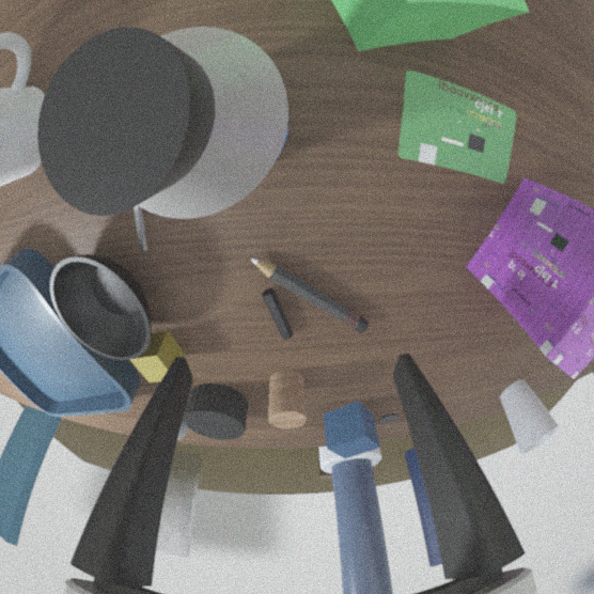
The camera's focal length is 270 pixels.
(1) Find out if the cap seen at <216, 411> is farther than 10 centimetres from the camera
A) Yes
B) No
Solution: A) Yes
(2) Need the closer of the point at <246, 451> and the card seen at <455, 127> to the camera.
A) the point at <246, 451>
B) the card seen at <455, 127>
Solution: B) the card seen at <455, 127>
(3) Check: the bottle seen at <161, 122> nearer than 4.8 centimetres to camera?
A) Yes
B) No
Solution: A) Yes
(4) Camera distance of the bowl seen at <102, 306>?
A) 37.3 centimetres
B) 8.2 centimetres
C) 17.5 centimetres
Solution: C) 17.5 centimetres
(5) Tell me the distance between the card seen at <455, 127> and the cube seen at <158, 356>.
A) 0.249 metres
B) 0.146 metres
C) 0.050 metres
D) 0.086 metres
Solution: A) 0.249 metres
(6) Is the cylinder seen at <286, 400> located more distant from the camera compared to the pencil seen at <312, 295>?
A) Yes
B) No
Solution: A) Yes
